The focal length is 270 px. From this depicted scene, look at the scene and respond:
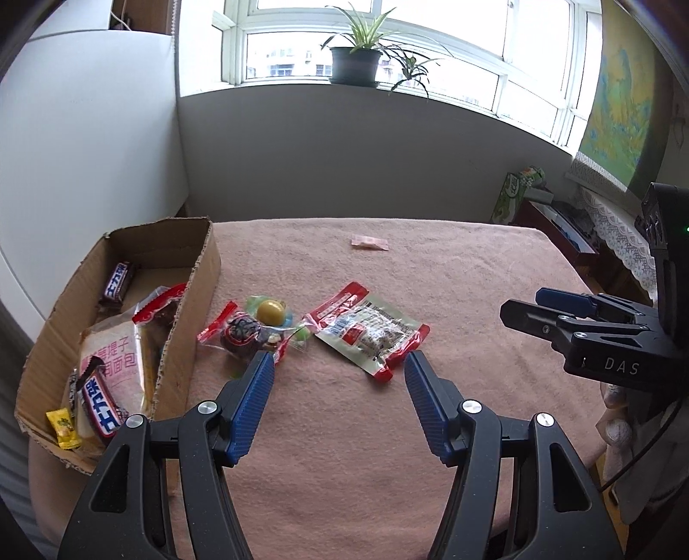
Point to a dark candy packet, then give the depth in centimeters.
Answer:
(243, 334), 19.4 centimeters

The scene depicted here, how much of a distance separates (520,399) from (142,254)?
44.3 cm

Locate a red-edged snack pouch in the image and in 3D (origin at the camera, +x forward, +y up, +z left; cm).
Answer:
(370, 329), at (22.8, -3.8, -2.7)

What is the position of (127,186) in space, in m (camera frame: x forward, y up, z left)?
(0.367, 0.194, 0.415)

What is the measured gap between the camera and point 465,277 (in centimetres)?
31.1

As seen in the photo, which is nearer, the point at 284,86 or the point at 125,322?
the point at 125,322

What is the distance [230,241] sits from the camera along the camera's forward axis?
0.322 metres

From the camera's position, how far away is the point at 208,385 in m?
0.185

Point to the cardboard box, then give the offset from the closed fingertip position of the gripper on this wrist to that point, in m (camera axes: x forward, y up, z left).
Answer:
[190,301], offset (0.051, 0.022, 0.115)

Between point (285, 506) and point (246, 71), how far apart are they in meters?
1.580

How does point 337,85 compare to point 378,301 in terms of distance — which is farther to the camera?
point 337,85

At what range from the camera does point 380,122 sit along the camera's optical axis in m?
0.640

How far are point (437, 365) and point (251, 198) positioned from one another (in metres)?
0.721

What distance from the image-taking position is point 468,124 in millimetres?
651

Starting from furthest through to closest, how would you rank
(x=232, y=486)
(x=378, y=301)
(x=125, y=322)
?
1. (x=378, y=301)
2. (x=125, y=322)
3. (x=232, y=486)

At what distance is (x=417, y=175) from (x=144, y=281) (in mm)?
785

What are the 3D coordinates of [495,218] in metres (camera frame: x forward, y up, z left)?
(0.890, 0.265, -0.616)

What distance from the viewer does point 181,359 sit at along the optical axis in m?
0.163

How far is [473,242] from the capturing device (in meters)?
0.371

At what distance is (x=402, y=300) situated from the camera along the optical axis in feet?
0.903
